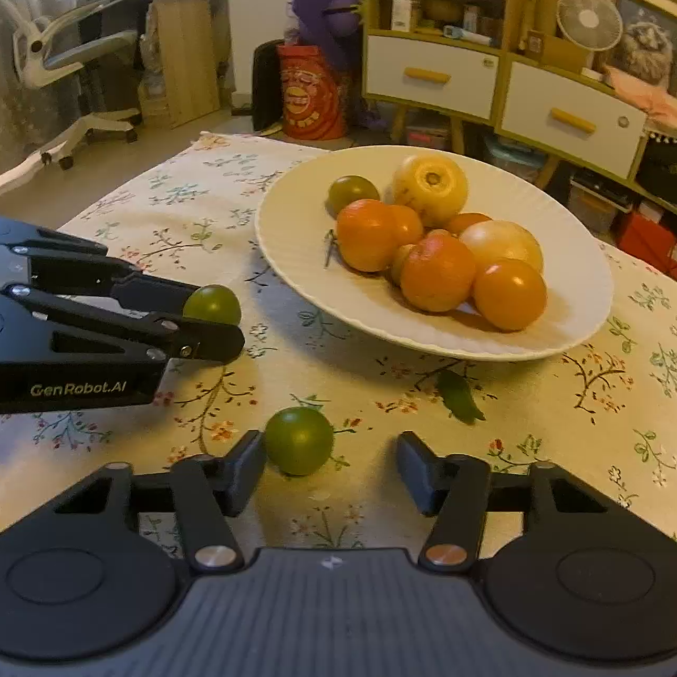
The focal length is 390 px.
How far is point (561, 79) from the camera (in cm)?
62.5
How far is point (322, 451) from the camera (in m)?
0.146
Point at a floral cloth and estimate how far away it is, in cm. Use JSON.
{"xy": [647, 410], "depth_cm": 16.2}
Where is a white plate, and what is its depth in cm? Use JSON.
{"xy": [294, 222], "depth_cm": 21.1}
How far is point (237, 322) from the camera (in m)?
0.189
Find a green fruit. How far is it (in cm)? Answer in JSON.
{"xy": [300, 434], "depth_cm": 14.5}
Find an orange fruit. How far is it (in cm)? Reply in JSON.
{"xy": [439, 270], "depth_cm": 16.6}
